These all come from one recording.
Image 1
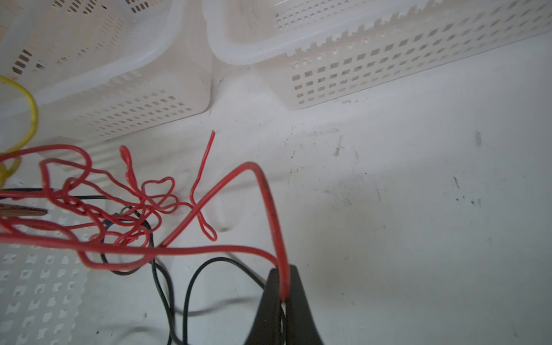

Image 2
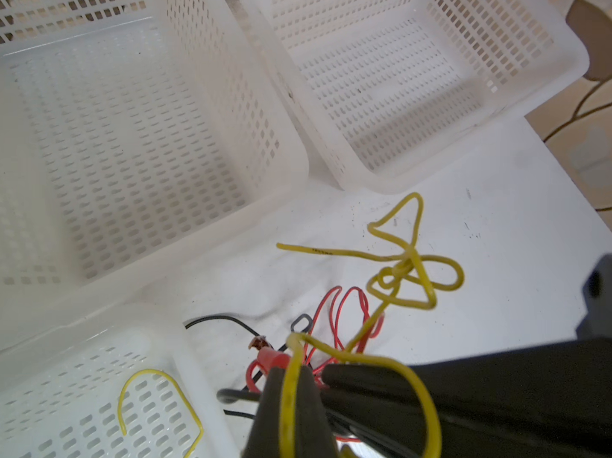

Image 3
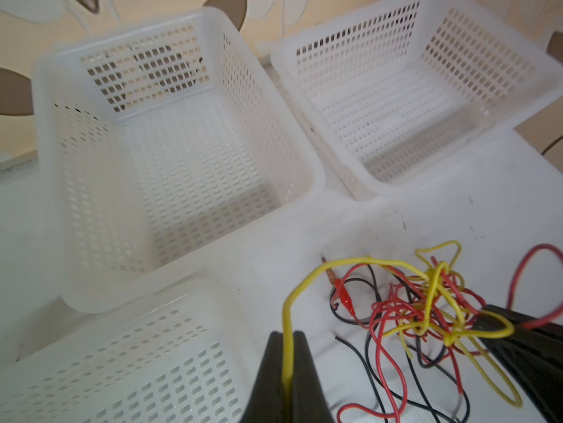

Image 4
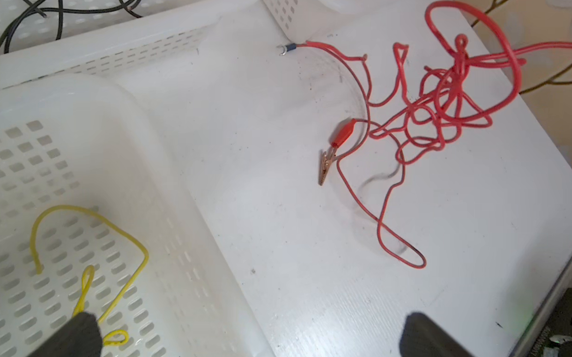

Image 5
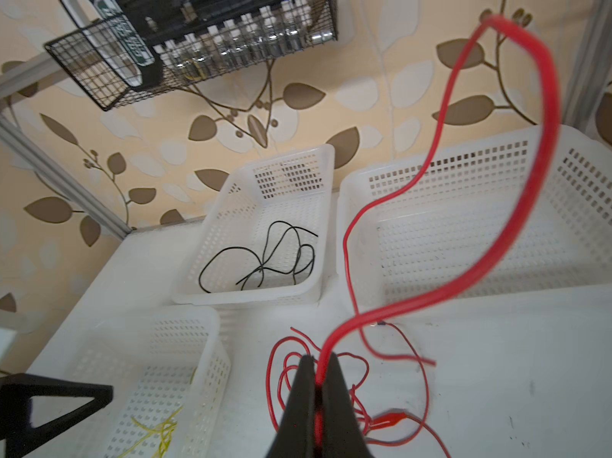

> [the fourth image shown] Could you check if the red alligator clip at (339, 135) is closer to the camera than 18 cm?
no
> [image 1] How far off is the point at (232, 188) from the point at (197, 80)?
About 12.1 cm, straight-line.
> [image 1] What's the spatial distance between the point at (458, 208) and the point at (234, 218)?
It's about 19.2 cm.
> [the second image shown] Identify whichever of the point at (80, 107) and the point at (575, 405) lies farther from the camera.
The point at (80, 107), by depth.
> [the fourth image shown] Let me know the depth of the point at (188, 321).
Its depth is about 20.8 cm.
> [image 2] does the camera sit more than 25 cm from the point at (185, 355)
no
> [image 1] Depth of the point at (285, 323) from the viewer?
The depth is 6.5 cm.
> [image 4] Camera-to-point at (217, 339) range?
18.3 cm or so.
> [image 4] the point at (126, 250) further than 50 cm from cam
no
